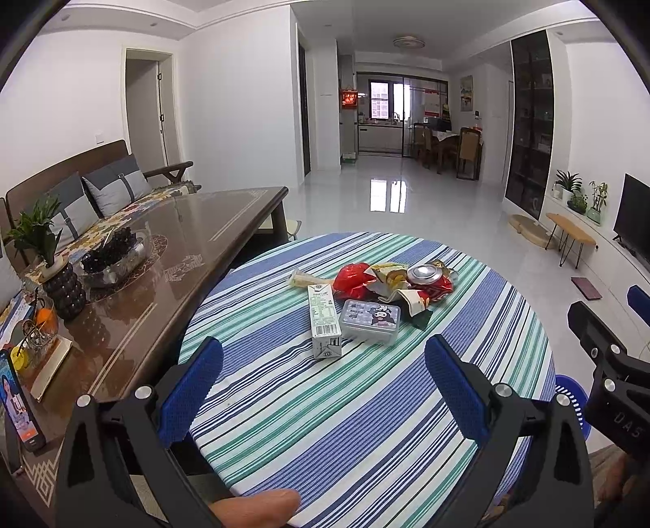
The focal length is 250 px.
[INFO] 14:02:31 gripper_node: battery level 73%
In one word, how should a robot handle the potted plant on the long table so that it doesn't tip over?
Gently
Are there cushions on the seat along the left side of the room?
Yes, there are cushions on the seat at the left.
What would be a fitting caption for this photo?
A gripper reaches toward a cluttered table in a bright, open-plan home.
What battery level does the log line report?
73%
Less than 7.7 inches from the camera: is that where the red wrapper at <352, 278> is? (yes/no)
no
